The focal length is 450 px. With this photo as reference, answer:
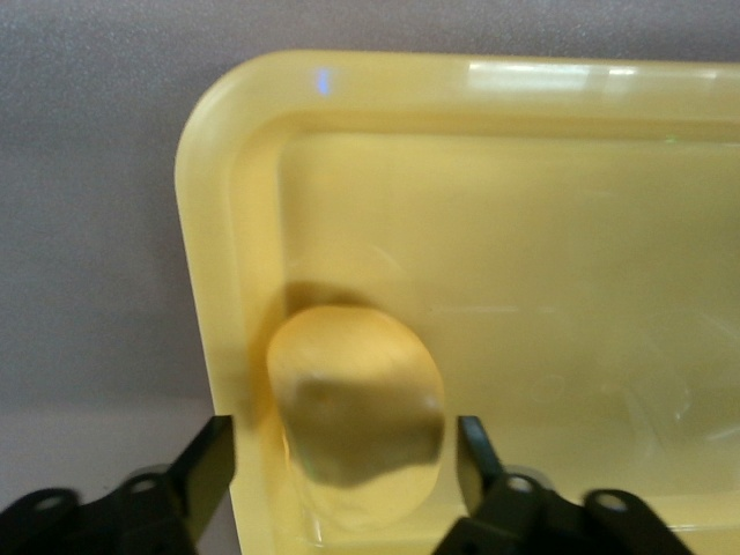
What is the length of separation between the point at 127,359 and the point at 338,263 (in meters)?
0.097

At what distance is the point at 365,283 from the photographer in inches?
6.76

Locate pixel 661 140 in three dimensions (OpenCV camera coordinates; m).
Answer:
(0.099, -0.049, 0.152)

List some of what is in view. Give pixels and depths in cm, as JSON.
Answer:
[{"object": "potato", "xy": [356, 412], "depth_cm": 15.4}, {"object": "tray", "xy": [520, 290], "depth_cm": 17.2}]

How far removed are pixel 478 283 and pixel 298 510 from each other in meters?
0.150

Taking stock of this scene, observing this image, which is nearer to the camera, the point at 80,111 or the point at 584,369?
the point at 80,111

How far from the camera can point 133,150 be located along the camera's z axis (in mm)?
148

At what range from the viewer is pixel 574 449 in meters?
0.212

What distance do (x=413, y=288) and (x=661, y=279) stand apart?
0.325 ft

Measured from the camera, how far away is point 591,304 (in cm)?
17.8

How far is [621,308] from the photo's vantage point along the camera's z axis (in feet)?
0.591

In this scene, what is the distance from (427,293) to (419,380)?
0.034 m

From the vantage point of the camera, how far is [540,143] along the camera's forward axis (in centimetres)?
14.8

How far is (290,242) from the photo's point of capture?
16.1 cm

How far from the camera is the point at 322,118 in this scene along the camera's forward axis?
0.450 ft

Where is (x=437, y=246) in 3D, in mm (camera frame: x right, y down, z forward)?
(23, -13, 163)

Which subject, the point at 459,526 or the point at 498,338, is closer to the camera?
the point at 459,526
